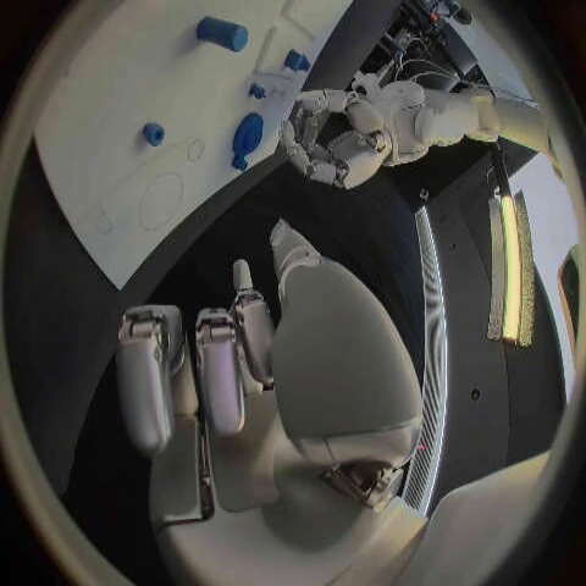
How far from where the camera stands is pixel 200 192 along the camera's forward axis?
0.208m

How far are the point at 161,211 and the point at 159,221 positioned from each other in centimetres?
1.2

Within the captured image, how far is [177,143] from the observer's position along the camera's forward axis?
4.55 inches

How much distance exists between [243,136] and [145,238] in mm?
174

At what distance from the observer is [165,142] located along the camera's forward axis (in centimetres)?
10.2

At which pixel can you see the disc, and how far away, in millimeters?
(247, 131), 190 millimeters

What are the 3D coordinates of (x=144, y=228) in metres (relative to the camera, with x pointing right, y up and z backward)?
(-0.168, 0.058, -0.141)

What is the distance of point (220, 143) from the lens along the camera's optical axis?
17.4 centimetres

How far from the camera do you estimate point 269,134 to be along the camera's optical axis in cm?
27.2

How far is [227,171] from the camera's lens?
0.237 meters

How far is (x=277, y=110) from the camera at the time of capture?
22.9 cm

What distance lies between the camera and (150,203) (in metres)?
0.130

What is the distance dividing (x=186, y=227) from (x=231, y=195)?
12.9 centimetres

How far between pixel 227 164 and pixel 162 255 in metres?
0.157

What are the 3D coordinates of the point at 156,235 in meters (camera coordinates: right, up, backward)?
(-0.173, 0.059, -0.168)
